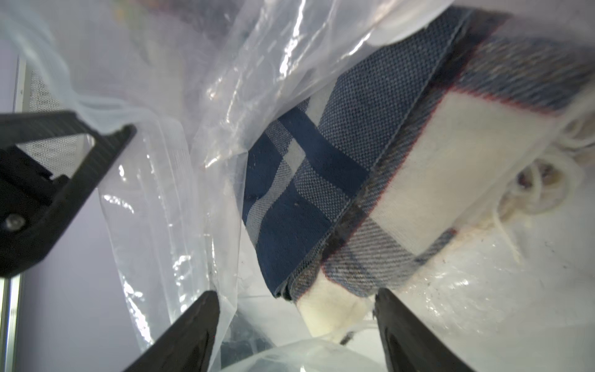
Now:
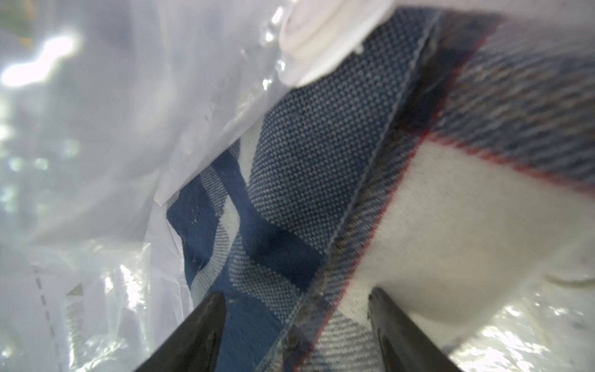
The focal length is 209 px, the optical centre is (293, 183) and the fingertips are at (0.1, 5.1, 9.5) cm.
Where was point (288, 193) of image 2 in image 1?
[351, 127]
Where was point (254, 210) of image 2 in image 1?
[324, 139]
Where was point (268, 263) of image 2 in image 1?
[328, 177]
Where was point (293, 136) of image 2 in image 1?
[360, 88]
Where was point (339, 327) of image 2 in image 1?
[367, 228]
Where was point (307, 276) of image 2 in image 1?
[355, 187]
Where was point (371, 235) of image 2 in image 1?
[403, 160]
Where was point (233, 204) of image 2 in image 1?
[298, 144]
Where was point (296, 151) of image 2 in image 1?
[360, 98]
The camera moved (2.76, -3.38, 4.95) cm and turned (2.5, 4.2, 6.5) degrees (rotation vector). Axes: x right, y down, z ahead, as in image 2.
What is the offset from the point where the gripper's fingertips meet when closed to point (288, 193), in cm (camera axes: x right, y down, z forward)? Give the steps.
Same point in image 1: (351, 127)
Lens distortion: small, but non-square pixels can throw off triangulation
Estimated depth ≈ 9.3 cm
Right of the camera = (x − centre x) × depth / focal length = (288 − 293) × 9.3 / 209 = -0.2 cm
Down from the camera = (y − centre y) × depth / focal length = (193 − 183) × 9.3 / 209 = 0.4 cm
Offset = (right, down, depth) − fingertips = (-0.2, 0.4, 9.3) − (0.1, 5.1, 9.5) = (-0.3, -4.7, -0.2) cm
If I closed now, would that point be between the fingertips? no
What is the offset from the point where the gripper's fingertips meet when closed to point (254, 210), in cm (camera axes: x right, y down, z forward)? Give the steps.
Same point in image 1: (324, 139)
Lens distortion: small, but non-square pixels can throw off triangulation
Estimated depth ≈ 10.2 cm
Right of the camera = (x − centre x) × depth / focal length = (254 − 293) × 10.2 / 209 = -1.9 cm
Down from the camera = (y − centre y) × depth / focal length = (210 − 183) × 10.2 / 209 = 1.3 cm
Offset = (right, down, depth) − fingertips = (-1.9, 1.3, 10.2) − (0.1, 5.1, 9.5) = (-2.0, -3.8, 0.7) cm
If I closed now, would that point be between the fingertips? no
